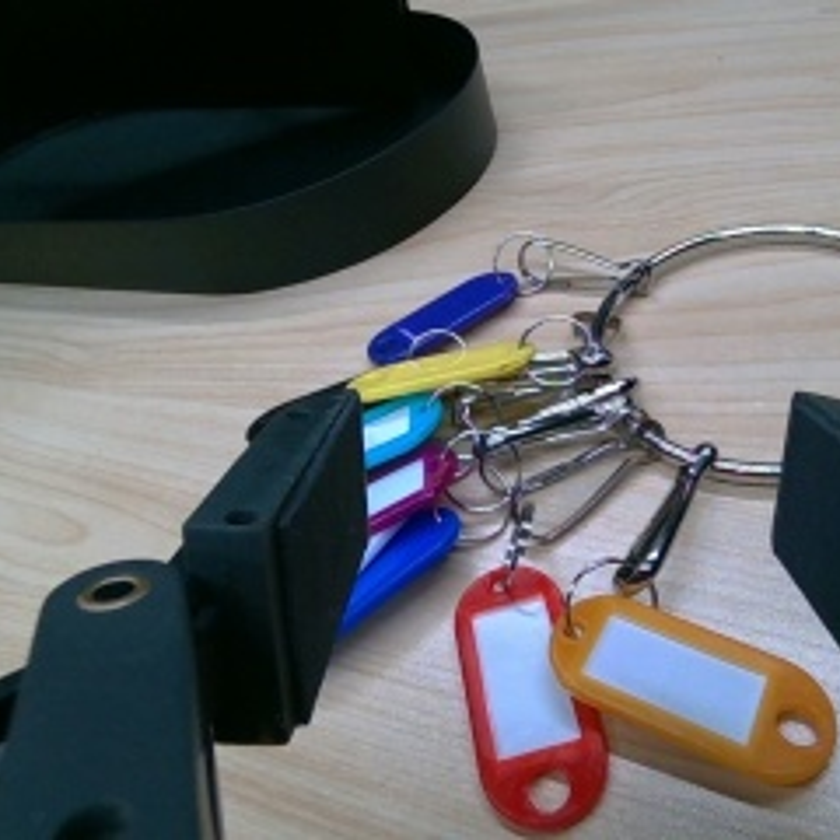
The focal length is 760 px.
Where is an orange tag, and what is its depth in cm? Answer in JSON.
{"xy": [649, 666], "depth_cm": 12.7}
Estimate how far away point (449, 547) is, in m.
0.153
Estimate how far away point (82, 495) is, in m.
0.199
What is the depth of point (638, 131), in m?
0.270
